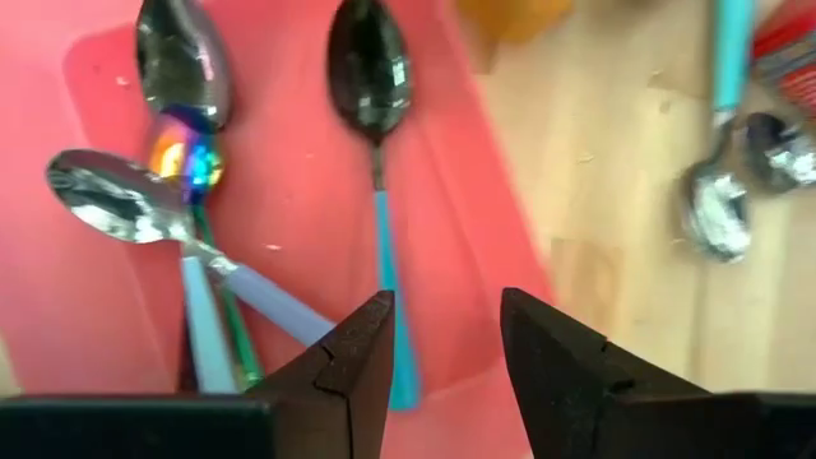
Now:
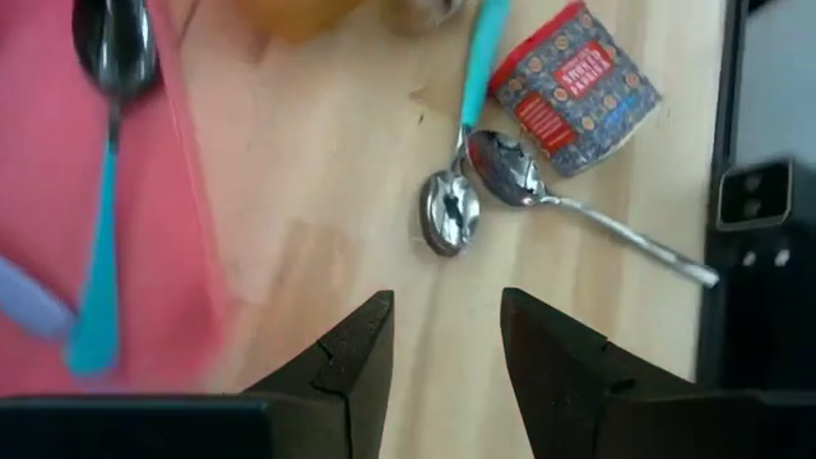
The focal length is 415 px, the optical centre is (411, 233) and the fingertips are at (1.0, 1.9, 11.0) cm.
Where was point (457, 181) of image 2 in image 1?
[718, 176]
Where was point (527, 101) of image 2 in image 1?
[806, 69]
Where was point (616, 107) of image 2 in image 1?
out of view
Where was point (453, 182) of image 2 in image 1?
[714, 178]
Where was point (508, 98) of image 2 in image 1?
[768, 68]
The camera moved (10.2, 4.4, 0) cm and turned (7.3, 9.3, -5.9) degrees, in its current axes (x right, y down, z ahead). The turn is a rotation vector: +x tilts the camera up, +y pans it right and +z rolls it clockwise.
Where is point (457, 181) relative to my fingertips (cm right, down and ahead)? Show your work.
In image 1: (718, 176)
Lens distortion: small
With the camera's turn undone = (718, 176) rotated by (-7.3, -9.3, 5.9) degrees = (624, 257)
Parallax in x = 624 - 457 = 167 px
Pixels from centre = 624 - 411 = 213 px
Depth = (focal length * move right - pixels from centre * move ahead) / parallax = (415 * 10.2 - 213 * 0) / 167 = (4233 - 0) / 167 = 4233 / 167 = 25.3 cm
Right of the camera = (x - centre x) * depth / focal length = (457 - 411) * 25.3 / 415 = 2.8 cm
Down from the camera = (y - centre y) * depth / focal length = (181 - 233) * 25.3 / 415 = -3.2 cm
From the fingertips = (right, down, depth) - fingertips = (2.8, -3.2, 25.3) - (1.0, 1.9, 11.0) = (1.8, -5.1, 14.3) cm
Between the fingers? no
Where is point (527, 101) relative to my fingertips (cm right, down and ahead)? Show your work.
In image 1: (806, 69)
Lens distortion: small
With the camera's turn undone = (806, 69) rotated by (-7.3, -9.3, 5.9) degrees = (694, 175)
Parallax in x = 694 - 527 = 167 px
Pixels from centre = 694 - 411 = 283 px
Depth = (focal length * move right - pixels from centre * move ahead) / parallax = (415 * 10.2 - 283 * 0) / 167 = (4233 - 0) / 167 = 4233 / 167 = 25.3 cm
Right of the camera = (x - centre x) * depth / focal length = (527 - 411) * 25.3 / 415 = 7.1 cm
Down from the camera = (y - centre y) * depth / focal length = (101 - 233) * 25.3 / 415 = -8.0 cm
From the fingertips = (right, down, depth) - fingertips = (7.1, -8.0, 25.3) - (1.0, 1.9, 11.0) = (6.1, -9.9, 14.3) cm
Between the fingers? no
